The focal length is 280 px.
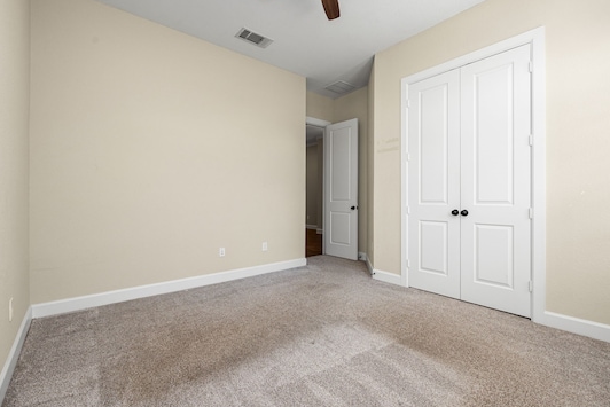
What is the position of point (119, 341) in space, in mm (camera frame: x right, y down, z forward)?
(-1371, 1026, 2204)

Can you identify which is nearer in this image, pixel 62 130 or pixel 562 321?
pixel 562 321

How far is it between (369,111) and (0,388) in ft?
14.4

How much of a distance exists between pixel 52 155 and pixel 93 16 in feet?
4.72

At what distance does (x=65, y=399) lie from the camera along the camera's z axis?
158cm

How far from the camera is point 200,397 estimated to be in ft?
5.09

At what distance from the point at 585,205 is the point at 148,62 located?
4.42 metres

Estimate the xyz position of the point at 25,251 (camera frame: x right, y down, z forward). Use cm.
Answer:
(-229, 39, 248)

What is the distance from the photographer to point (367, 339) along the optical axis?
2.09 metres

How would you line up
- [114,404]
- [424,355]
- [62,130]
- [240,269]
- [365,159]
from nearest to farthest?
[114,404], [424,355], [62,130], [240,269], [365,159]

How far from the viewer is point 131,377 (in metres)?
1.75

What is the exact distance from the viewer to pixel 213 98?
11.8ft

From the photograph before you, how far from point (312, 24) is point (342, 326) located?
10.3 feet

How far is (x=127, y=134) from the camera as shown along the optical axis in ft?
10.0

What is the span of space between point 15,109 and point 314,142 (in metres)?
7.02

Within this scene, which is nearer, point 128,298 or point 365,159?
point 128,298

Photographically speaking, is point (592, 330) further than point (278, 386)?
Yes

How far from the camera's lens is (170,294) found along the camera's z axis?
3.24 metres

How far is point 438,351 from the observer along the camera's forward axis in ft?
6.25

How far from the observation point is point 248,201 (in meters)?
3.93

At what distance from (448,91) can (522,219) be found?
1.53 m

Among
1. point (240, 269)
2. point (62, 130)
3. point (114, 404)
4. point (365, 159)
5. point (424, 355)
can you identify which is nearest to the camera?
point (114, 404)

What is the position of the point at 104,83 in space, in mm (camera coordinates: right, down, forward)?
(-1998, -1218, 2935)
